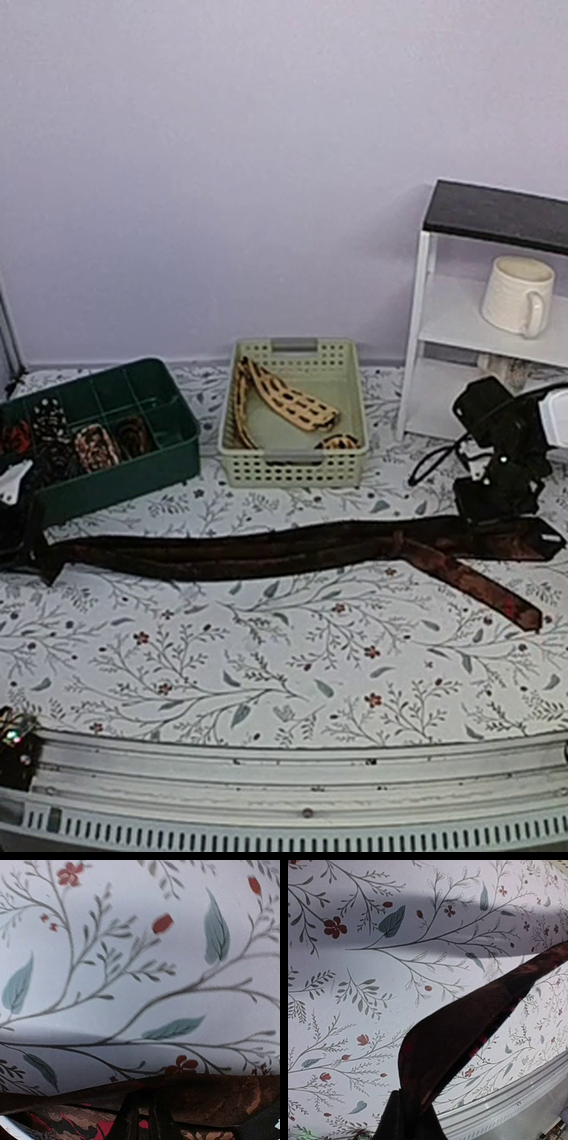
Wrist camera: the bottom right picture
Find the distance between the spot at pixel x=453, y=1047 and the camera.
8.5 centimeters

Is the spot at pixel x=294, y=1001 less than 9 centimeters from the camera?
no

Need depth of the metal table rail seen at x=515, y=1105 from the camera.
37.6 centimeters

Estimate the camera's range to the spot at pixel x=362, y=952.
15.7 centimeters

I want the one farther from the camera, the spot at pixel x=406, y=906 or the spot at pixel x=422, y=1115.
the spot at pixel x=406, y=906

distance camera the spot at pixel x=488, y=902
20.2 centimeters

